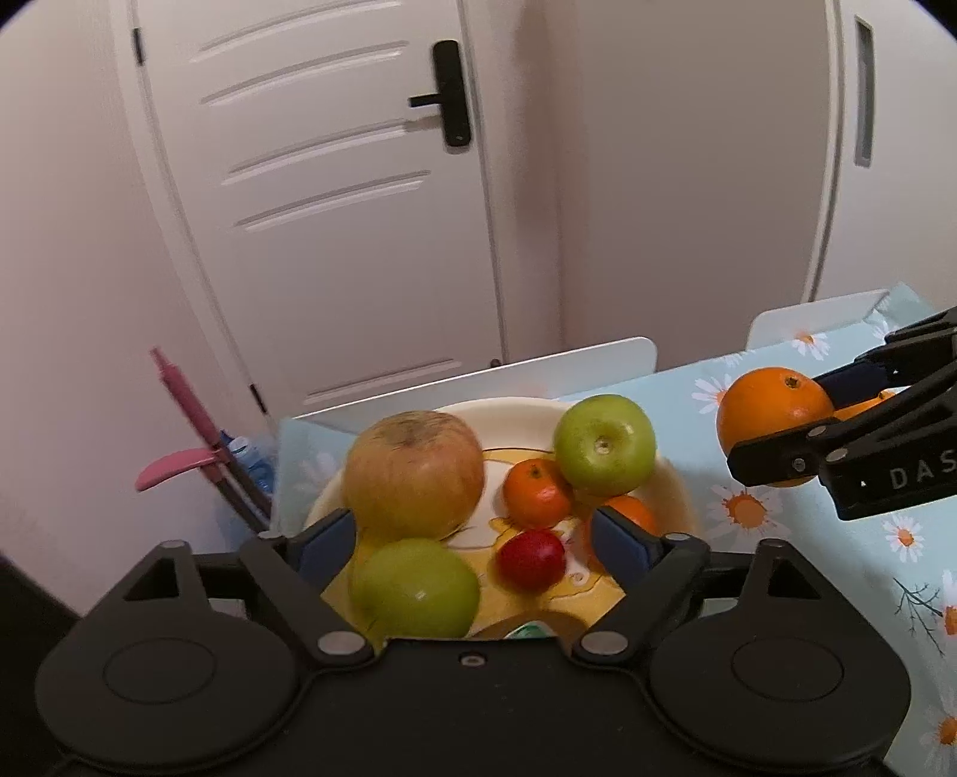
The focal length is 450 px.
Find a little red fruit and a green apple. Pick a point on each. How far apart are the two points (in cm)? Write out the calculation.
Little red fruit: at (532, 559), depth ≈ 20.0 cm
Green apple: at (415, 586), depth ≈ 17.0 cm
Offset in the image plane ≈ 5.1 cm
Depth offset = 20.0 - 17.0 = 3.0 cm
Straight-line distance = √(offset in the image plane² + depth offset²) = √(5.1² + 3.0²) = 5.9 cm
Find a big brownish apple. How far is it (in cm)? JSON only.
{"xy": [413, 471], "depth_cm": 20.1}
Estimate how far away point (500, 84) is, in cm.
85.1
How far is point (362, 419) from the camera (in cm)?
29.2
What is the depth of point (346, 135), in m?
0.86
